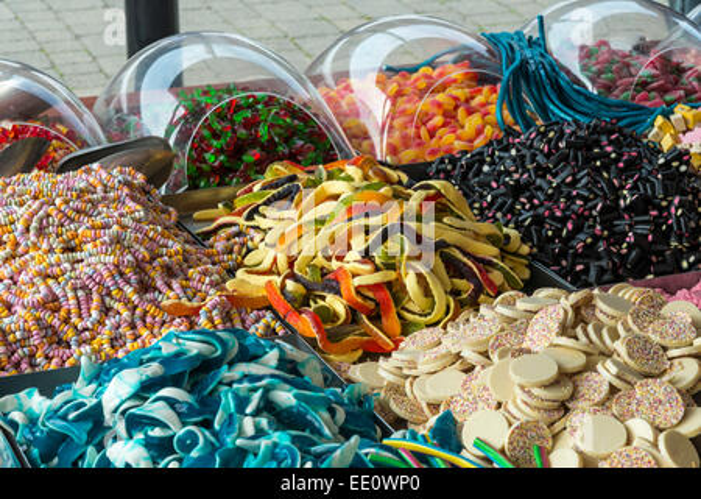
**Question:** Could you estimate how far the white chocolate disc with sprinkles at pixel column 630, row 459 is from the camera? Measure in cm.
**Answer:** 80.3 cm

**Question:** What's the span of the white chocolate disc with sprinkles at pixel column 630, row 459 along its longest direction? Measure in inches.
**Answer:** 1.2 in

